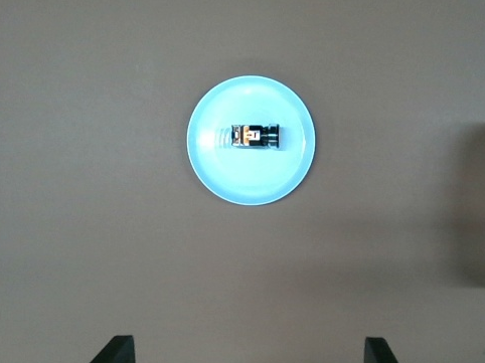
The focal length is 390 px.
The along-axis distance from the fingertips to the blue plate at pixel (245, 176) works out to 17in.
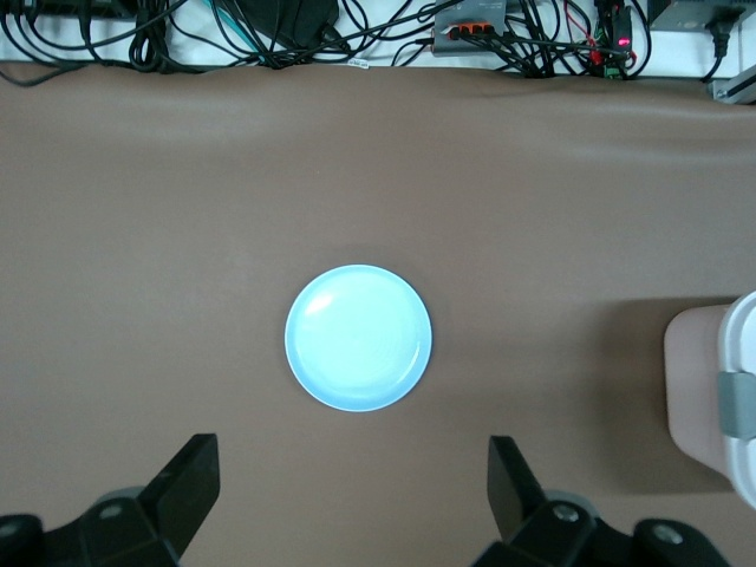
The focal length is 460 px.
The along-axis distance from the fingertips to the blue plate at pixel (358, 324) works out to 17in.
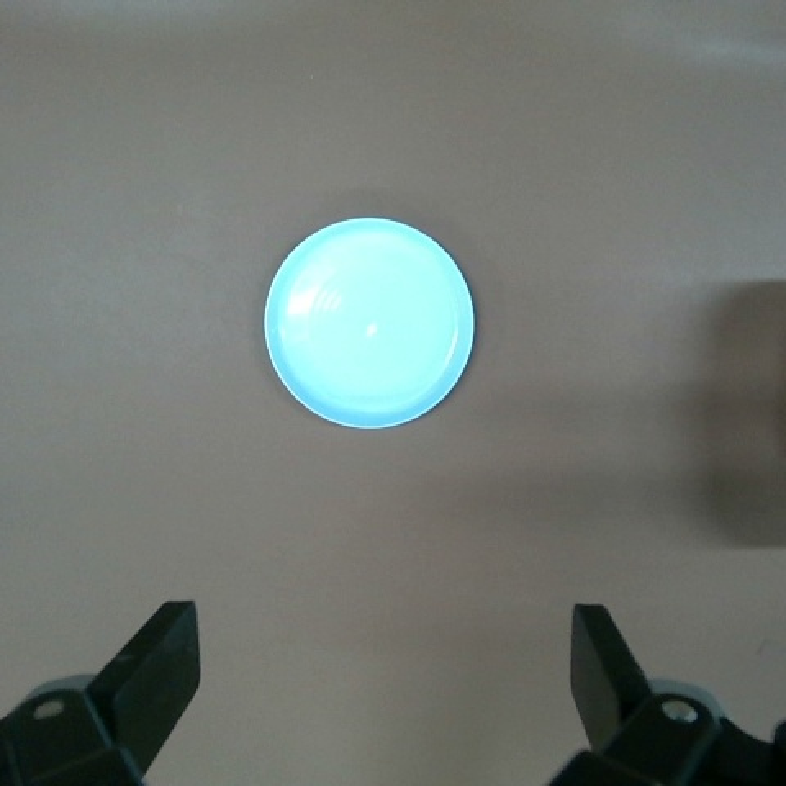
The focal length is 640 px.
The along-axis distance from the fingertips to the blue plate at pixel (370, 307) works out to 17in.
